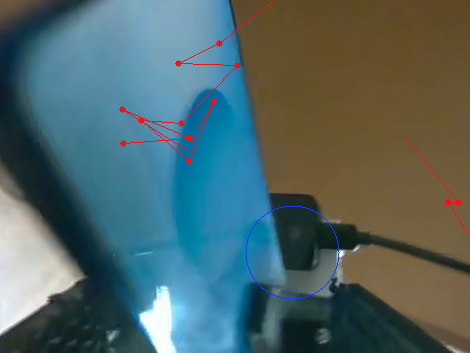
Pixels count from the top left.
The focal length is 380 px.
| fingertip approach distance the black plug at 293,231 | 11 cm. |
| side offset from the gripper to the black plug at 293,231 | 4 cm right. |
